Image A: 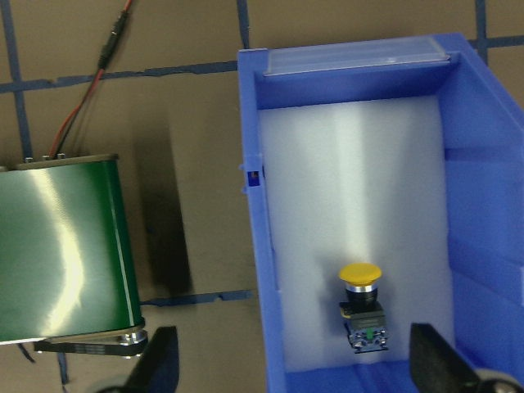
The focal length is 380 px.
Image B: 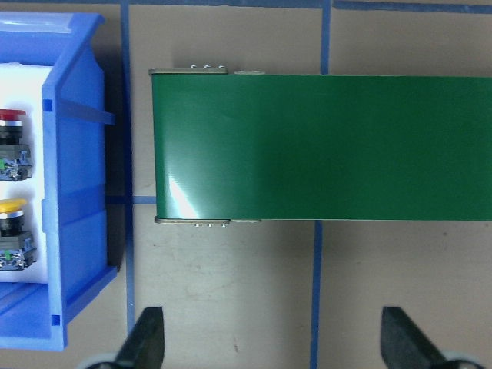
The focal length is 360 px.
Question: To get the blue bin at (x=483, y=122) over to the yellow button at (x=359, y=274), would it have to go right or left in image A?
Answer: Left

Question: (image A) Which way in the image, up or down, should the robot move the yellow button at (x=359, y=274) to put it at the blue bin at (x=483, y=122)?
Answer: Up

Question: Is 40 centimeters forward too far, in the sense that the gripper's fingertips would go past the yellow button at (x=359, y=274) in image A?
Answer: Yes

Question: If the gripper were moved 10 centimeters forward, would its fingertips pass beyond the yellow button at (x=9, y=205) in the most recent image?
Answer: No

